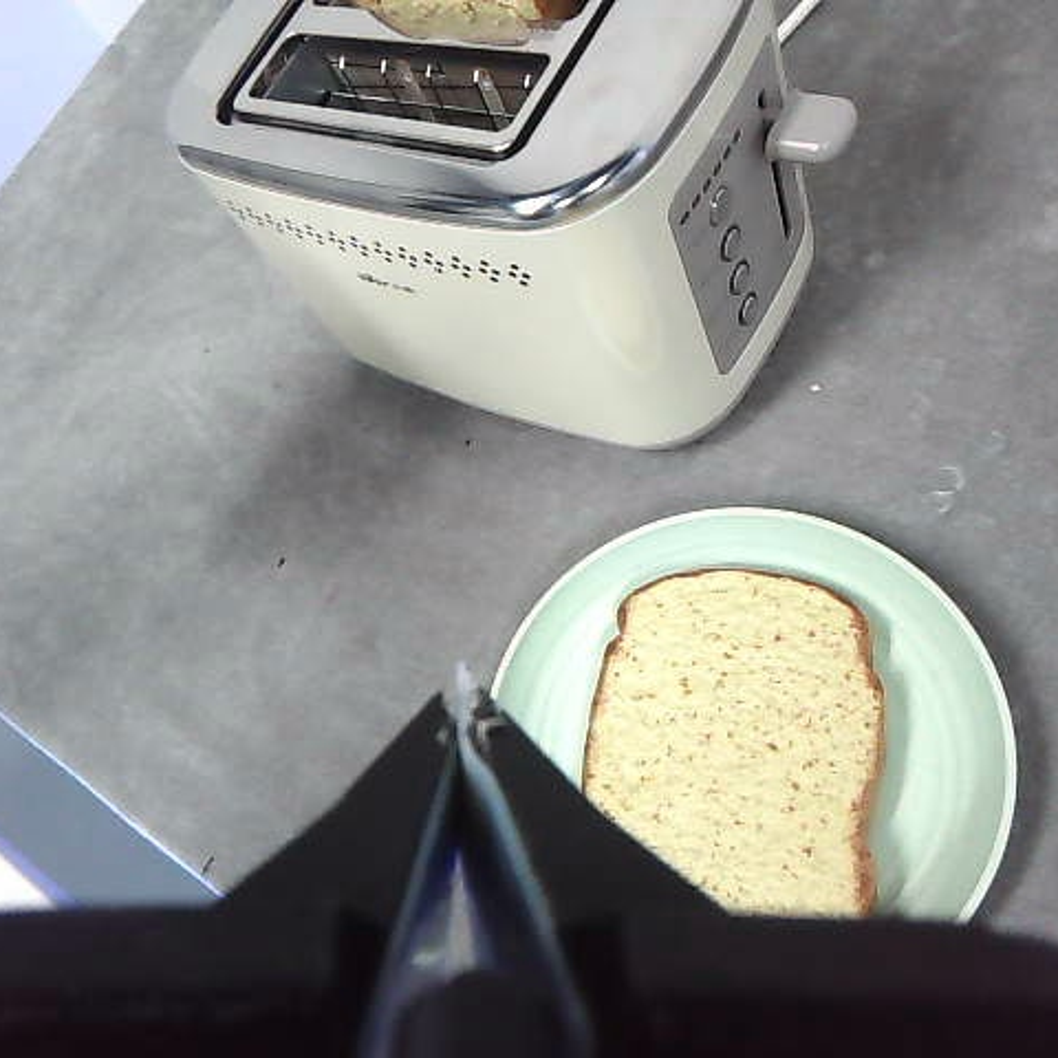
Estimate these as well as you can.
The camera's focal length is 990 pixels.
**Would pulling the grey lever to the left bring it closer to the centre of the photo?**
yes

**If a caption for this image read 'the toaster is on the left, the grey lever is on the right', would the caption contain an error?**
no

